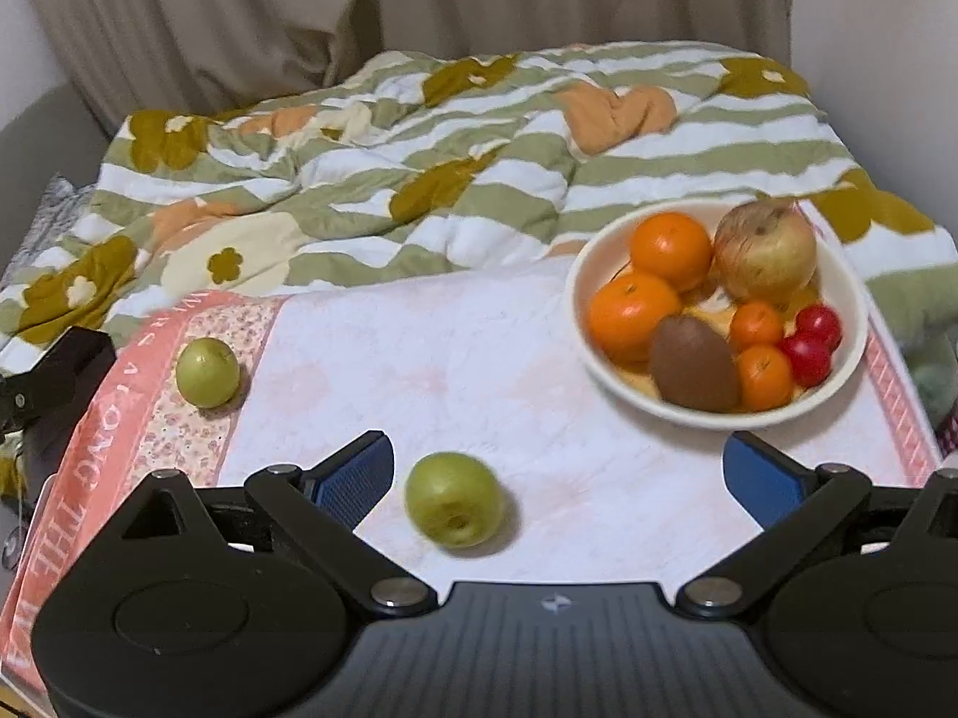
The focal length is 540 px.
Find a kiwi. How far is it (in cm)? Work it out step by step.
Pixel: (692, 365)
Edges: (694, 317), (694, 409)
Size in pixels = 409 - 317 = 92 px
Actual size: about 4.9 cm
Distance = focal length * actual size / size in pixels = 540 * 4.9 / 92 = 28.8 cm
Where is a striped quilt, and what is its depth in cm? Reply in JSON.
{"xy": [337, 197], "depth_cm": 86.1}
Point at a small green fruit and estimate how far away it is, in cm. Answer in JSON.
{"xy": [453, 498], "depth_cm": 24.5}
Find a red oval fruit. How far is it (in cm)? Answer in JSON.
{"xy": [816, 320], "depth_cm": 30.6}
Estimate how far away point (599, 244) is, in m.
0.376
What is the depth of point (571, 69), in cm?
110.5
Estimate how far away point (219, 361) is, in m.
0.340
